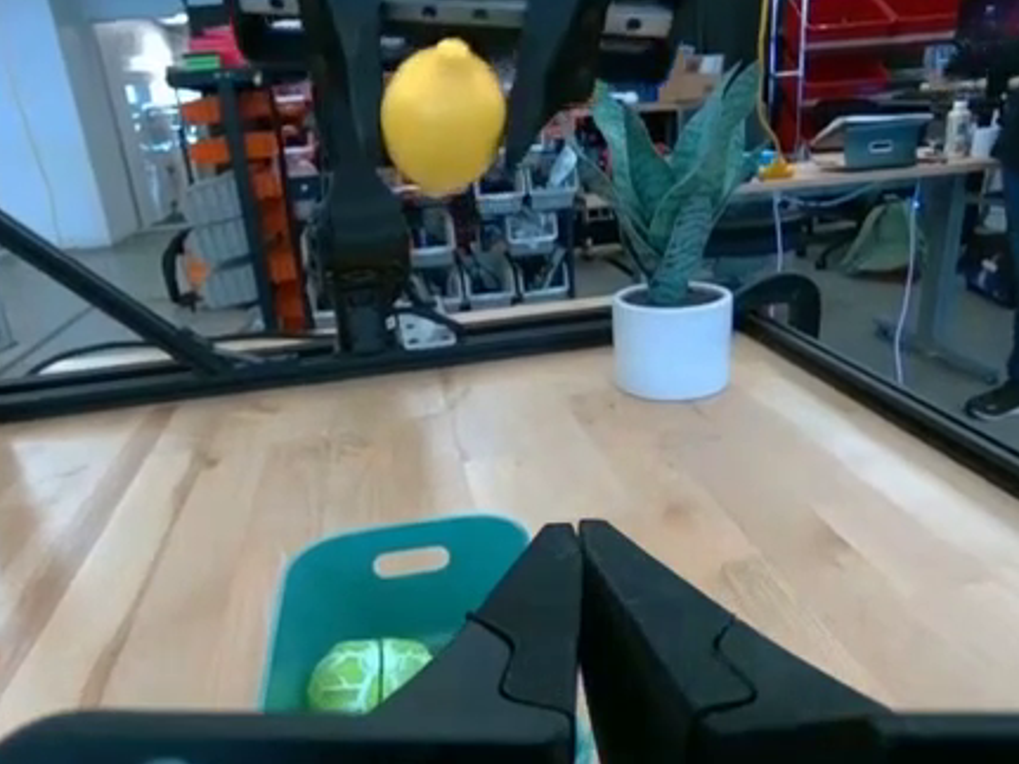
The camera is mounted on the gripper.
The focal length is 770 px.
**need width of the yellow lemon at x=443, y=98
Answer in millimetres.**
44 millimetres

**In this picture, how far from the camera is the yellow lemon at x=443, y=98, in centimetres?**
It's 25.0 centimetres away.

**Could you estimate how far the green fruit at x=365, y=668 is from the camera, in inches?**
It's about 11.0 inches away.

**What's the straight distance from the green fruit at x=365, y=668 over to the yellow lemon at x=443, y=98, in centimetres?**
Around 20.1 centimetres.

